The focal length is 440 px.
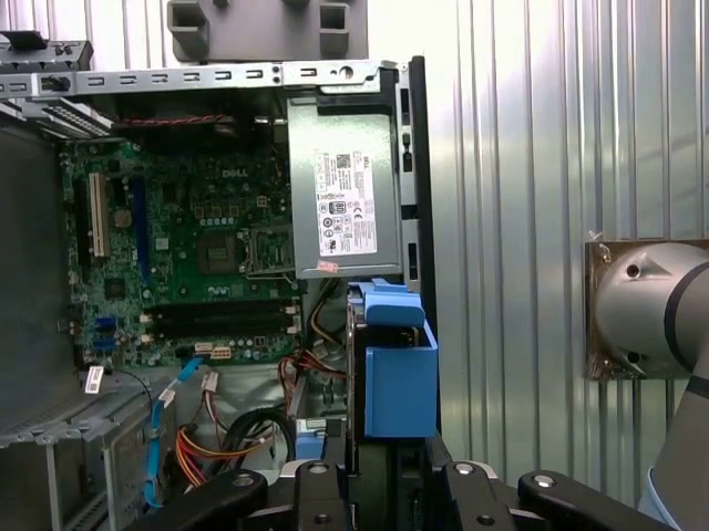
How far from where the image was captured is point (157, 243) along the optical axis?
0.456 m

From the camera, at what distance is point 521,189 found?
0.492 meters

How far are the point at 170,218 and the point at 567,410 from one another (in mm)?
491

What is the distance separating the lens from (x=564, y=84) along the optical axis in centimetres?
49.1

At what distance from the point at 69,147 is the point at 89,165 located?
0.027 meters

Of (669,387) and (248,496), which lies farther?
(669,387)

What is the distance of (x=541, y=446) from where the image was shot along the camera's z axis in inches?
19.73

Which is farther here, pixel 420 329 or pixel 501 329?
pixel 501 329

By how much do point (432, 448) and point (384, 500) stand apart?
2.0cm

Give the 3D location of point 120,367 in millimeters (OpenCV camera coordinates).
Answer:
(-249, 103, 462)

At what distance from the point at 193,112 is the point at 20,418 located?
30.6cm

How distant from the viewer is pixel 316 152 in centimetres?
32.3

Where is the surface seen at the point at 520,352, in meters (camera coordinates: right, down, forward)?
(0.188, 0.092, 0.497)

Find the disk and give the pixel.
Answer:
(399, 382)

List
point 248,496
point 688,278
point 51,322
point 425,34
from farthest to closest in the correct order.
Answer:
point 425,34 → point 51,322 → point 688,278 → point 248,496

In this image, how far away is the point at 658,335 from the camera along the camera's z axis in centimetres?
41.2

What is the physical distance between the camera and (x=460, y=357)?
495 mm

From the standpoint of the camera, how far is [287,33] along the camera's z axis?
1.540ft
